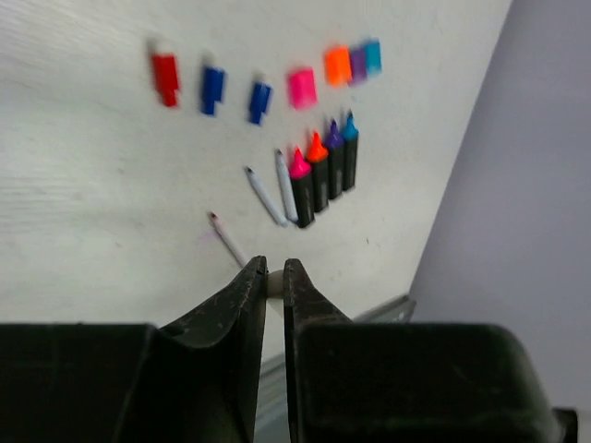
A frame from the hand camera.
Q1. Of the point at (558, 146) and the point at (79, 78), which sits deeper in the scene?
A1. The point at (558, 146).

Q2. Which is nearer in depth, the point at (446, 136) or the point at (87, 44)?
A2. The point at (87, 44).

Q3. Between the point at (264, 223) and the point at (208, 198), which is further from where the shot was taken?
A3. The point at (264, 223).

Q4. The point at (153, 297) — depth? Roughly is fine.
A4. Roughly 12 inches.

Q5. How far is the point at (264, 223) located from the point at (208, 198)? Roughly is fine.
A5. Roughly 3 inches.

